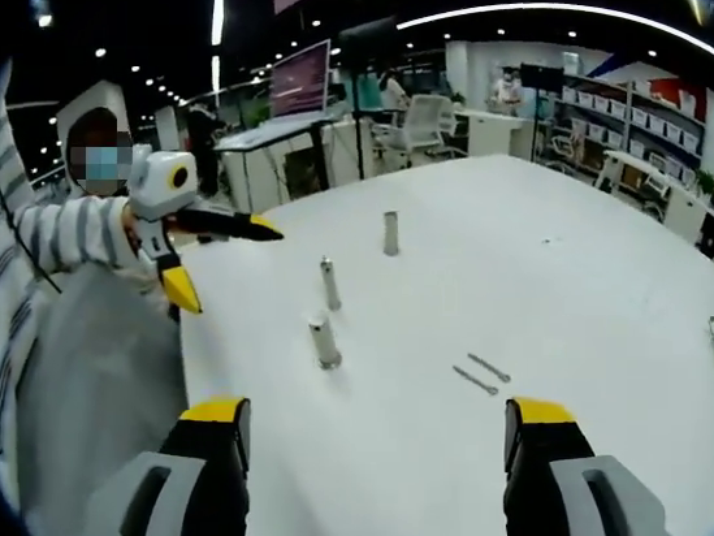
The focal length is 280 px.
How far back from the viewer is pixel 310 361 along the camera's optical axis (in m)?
0.27

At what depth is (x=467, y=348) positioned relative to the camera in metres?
0.26

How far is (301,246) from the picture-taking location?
468 mm

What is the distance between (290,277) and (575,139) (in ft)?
14.62

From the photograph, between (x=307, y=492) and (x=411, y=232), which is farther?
(x=411, y=232)

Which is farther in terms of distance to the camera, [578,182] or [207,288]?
[578,182]

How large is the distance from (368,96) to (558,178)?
1458 mm

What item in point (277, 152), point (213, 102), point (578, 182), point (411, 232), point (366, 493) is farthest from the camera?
point (213, 102)

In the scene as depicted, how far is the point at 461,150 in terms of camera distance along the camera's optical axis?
339.5 cm

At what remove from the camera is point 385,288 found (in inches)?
14.05

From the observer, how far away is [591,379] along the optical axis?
196 mm

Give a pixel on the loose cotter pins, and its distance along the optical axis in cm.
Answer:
[481, 383], 22.7 cm

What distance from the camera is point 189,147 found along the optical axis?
2.84 meters

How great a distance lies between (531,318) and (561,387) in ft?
0.33

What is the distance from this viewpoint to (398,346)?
10.93 inches

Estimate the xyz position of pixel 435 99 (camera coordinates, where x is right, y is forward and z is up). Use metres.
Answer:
(0.665, 2.040, 1.496)

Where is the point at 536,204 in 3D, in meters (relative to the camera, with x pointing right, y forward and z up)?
(0.423, 0.544, 0.156)

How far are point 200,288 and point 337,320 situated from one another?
0.821 ft
